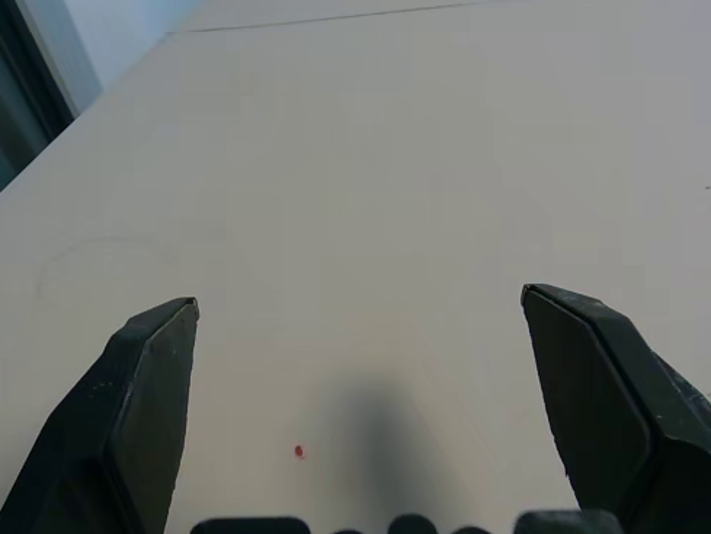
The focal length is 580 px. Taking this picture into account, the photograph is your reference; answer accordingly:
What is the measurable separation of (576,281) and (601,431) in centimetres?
11.2

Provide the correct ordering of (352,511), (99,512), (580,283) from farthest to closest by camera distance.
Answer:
(580,283), (352,511), (99,512)

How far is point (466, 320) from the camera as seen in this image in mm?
187

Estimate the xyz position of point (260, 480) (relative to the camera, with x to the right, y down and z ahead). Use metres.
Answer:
(-0.025, 0.057, 0.150)

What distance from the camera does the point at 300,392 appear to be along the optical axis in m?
0.171

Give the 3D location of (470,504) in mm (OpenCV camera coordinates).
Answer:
(28, 59, 141)

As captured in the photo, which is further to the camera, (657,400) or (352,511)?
(352,511)

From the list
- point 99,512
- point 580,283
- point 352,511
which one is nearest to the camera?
point 99,512

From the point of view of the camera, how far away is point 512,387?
0.166 m

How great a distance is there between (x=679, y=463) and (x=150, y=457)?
0.076 m

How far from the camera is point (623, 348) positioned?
9.3 centimetres

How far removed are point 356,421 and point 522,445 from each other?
45 mm

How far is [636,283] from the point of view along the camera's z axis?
0.630ft

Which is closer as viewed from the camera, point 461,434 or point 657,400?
point 657,400

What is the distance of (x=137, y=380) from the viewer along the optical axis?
0.088 m

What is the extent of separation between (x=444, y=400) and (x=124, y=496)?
0.341ft

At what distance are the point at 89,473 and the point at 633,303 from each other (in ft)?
0.548

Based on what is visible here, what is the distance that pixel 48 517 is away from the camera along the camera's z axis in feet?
0.222

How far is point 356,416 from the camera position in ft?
0.534

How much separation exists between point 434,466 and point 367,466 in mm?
17

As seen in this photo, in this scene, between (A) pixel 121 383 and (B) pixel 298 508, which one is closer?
(A) pixel 121 383

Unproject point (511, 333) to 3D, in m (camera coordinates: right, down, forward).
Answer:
(0.048, 0.021, 0.181)

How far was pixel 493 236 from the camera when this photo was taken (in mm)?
217
